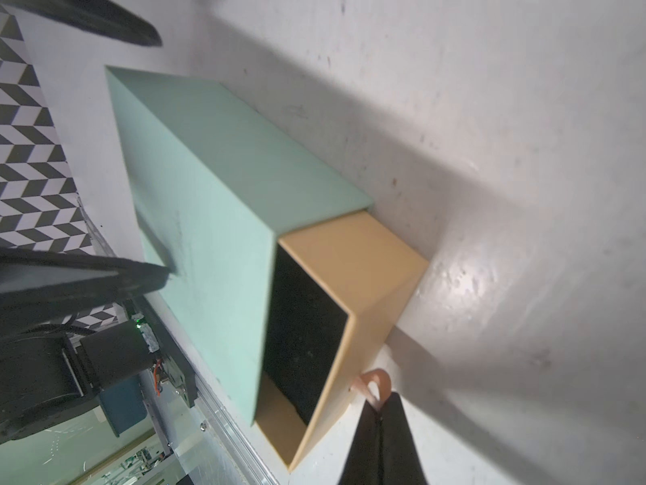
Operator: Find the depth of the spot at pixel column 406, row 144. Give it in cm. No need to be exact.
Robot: 7 centimeters.
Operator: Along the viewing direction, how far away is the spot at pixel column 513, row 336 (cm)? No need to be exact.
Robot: 6 centimeters.
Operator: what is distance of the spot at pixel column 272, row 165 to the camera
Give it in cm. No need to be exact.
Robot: 8 centimeters.
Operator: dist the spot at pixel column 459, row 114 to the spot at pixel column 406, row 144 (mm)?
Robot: 13 millimeters.
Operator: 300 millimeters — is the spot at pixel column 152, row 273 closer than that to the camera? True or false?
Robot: True.
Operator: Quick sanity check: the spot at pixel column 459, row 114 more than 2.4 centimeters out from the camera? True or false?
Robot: True.
